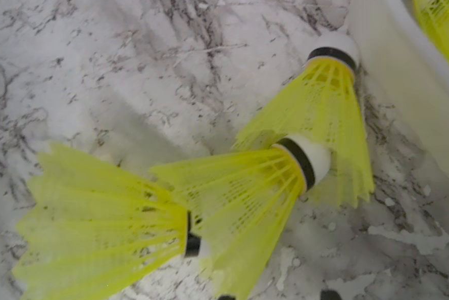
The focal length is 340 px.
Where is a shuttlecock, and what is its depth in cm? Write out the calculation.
Location: (239, 192)
Opposite edges: (199, 236), (328, 168)
Span in the image = √((328 − 199)² + (236 − 168)²) = 146 px
Actual span ≈ 6.5 cm
Distance from the camera = focal length × actual span ÷ span in the image = 340 × 6.5 ÷ 146 = 15.1 cm
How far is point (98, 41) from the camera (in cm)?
18.0
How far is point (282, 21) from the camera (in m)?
0.197
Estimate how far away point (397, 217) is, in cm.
18.7
